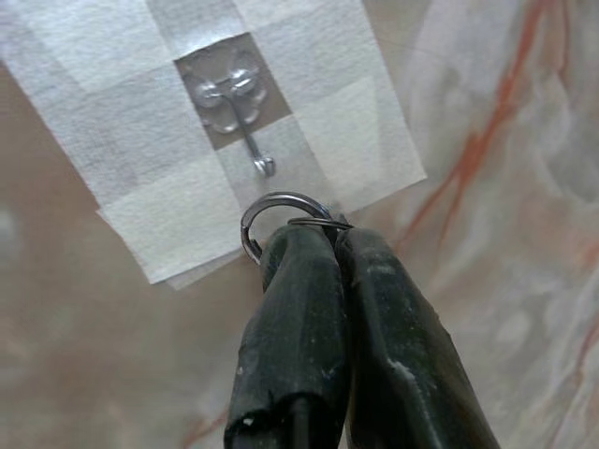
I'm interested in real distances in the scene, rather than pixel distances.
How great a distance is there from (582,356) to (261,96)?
0.865 ft

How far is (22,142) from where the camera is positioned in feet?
0.29

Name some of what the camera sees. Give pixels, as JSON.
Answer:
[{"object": "thin metal key ring", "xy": [272, 209]}]

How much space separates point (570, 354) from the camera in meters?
0.23

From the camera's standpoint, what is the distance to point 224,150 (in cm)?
10.6

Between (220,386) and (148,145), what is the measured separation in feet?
0.28

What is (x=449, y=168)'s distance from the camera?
0.14m

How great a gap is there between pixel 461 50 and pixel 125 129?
0.353 ft

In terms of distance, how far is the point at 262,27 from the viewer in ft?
0.33

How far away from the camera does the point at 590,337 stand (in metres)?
0.23

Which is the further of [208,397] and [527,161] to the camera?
[527,161]

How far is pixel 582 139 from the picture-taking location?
162 mm

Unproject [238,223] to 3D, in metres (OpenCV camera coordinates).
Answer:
(-0.018, 0.001, 0.114)

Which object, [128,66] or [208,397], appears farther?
[208,397]

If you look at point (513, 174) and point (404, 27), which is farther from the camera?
point (513, 174)

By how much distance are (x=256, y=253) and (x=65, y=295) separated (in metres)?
0.05

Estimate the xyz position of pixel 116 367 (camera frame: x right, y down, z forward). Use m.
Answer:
(-0.056, 0.045, 0.115)

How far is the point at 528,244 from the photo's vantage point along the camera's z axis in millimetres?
173
